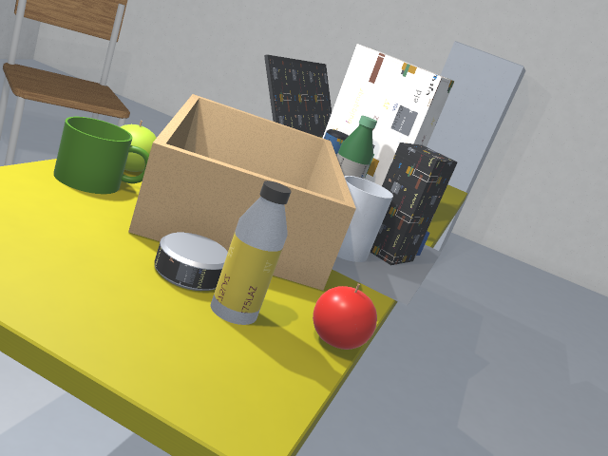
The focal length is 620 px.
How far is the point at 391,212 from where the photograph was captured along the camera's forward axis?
3.238ft

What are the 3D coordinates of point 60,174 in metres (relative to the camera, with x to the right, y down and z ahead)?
(-0.333, -0.073, 0.846)

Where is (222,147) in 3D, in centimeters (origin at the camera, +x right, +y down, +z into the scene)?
(-14.6, -14.4, 111.2)

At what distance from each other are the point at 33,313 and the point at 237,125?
2.018 ft

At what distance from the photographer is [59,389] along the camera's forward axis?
5.183ft

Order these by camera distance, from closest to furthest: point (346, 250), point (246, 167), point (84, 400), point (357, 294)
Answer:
point (84, 400), point (357, 294), point (346, 250), point (246, 167)

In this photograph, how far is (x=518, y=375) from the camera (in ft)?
8.503

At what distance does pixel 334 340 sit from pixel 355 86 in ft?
2.063

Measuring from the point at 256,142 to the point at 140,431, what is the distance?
27.24 inches

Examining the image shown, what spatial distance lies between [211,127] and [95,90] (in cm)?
174.1

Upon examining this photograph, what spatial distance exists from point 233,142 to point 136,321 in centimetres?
56.6

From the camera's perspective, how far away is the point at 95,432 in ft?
4.884

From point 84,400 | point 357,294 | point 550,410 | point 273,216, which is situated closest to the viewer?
point 84,400

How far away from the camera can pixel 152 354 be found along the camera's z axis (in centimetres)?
56.1

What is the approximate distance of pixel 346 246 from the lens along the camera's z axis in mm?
939

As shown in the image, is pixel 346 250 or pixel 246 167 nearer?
pixel 346 250

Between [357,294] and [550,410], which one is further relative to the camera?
[550,410]

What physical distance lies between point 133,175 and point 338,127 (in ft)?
1.350

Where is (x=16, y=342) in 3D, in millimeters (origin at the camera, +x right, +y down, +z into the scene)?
(-244, 97, 526)

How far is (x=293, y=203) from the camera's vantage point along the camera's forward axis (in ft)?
2.524

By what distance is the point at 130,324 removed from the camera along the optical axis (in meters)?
0.593

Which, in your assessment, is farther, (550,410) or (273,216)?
(550,410)

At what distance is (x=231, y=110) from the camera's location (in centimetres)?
108.9
